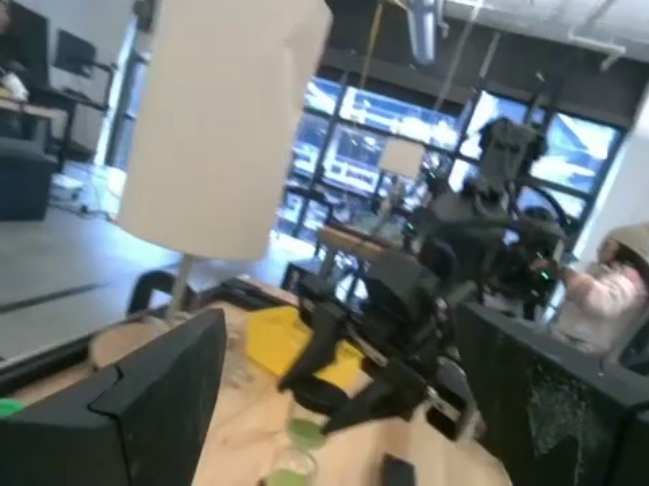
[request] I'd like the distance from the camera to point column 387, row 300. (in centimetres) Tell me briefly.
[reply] The distance between the lens and point column 387, row 300 is 35.7 cm.
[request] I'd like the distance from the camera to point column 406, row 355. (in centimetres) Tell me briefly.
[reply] The distance between the lens and point column 406, row 355 is 34.9 cm.
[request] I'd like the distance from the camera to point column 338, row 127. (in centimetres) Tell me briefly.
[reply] The distance between the lens and point column 338, row 127 is 457.9 cm.
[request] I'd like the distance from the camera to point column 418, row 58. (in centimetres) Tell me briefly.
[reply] The distance between the lens and point column 418, row 58 is 425.6 cm.
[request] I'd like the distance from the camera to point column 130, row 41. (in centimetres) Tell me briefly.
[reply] The distance between the lens and point column 130, row 41 is 469.3 cm.
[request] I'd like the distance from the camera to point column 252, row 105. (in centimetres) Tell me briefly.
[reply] The distance between the lens and point column 252, row 105 is 37.7 cm.
